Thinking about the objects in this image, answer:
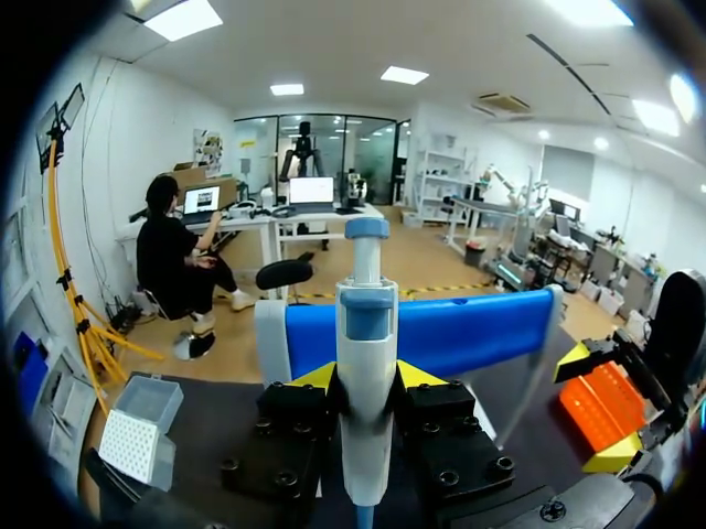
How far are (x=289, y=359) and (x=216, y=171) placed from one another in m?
5.033

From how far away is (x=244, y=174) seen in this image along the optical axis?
180.26 inches

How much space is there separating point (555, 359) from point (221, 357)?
1.721 m

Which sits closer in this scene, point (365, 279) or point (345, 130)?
point (365, 279)

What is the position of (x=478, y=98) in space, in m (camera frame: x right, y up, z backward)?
(1.918, 2.991, -2.749)

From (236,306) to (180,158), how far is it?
266.8cm

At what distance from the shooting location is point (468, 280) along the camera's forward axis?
8.023 feet

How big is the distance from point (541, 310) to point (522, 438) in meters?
0.282

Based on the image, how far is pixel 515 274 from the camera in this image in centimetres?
217.2

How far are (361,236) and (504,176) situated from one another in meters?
2.796

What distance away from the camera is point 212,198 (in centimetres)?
152.4

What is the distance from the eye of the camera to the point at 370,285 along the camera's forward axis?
0.084 metres

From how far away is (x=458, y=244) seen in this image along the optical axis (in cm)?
348.6

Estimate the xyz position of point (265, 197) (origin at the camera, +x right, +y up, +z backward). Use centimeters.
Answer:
(-74.4, 58.8, -158.5)

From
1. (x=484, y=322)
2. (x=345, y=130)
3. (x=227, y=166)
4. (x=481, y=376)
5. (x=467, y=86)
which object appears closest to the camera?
(x=484, y=322)

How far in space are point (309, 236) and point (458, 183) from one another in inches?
155.30

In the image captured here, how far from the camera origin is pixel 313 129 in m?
4.632

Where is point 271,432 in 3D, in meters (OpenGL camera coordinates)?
(-0.032, -0.054, -0.063)

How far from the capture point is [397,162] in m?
5.265

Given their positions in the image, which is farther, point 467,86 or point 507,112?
point 507,112

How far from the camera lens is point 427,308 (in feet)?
0.552

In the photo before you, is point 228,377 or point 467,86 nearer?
point 228,377

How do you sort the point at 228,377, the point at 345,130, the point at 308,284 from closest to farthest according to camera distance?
the point at 228,377, the point at 308,284, the point at 345,130
